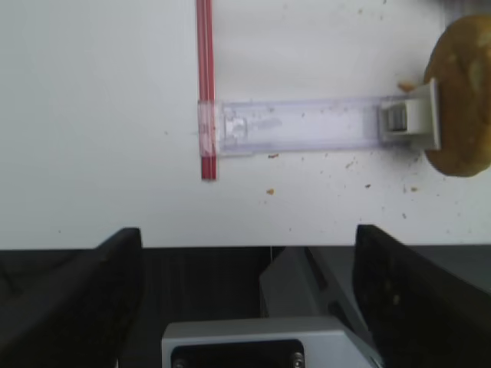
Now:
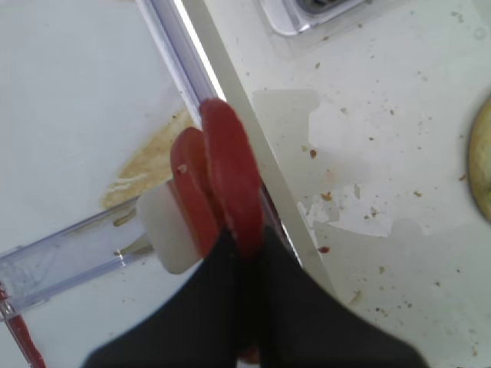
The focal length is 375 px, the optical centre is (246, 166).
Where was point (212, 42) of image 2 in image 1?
out of view
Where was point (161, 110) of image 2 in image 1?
out of view
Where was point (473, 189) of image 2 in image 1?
out of view
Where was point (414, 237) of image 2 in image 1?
out of view
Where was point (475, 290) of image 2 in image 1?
out of view
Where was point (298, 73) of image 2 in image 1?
out of view
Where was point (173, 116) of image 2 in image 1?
out of view
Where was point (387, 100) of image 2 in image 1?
out of view
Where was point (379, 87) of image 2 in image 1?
out of view
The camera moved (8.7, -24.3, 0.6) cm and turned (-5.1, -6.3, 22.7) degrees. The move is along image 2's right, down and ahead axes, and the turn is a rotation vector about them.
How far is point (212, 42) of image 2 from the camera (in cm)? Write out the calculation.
Same point in image 1: out of view, so can't triangulate
Estimated depth ≈ 19.9 cm
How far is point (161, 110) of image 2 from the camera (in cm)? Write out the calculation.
Same point in image 1: out of view, so can't triangulate
Estimated depth ≈ 20.9 cm
